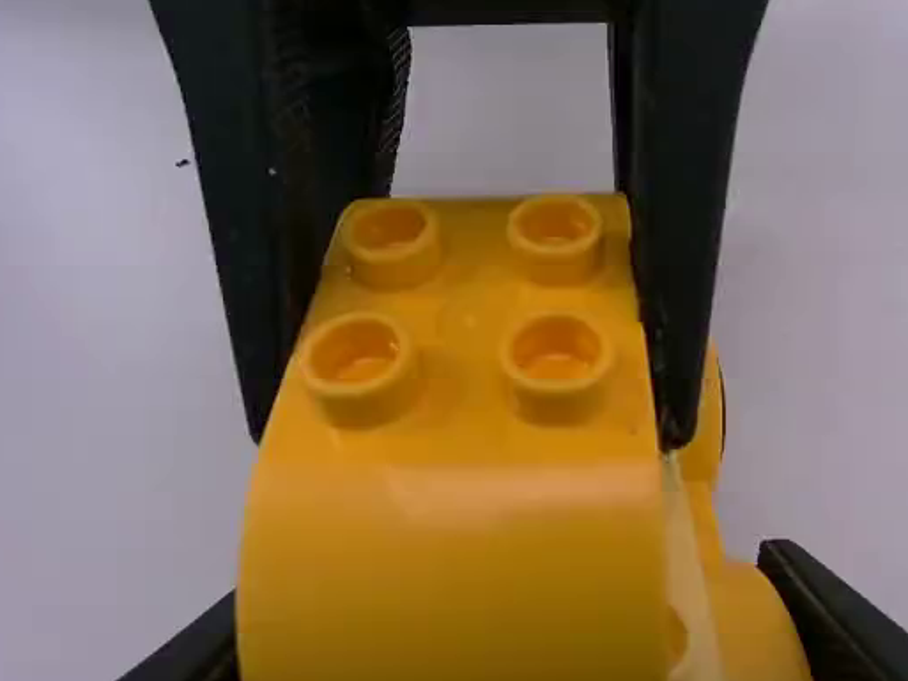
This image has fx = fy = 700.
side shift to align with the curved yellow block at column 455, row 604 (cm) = left 0.8
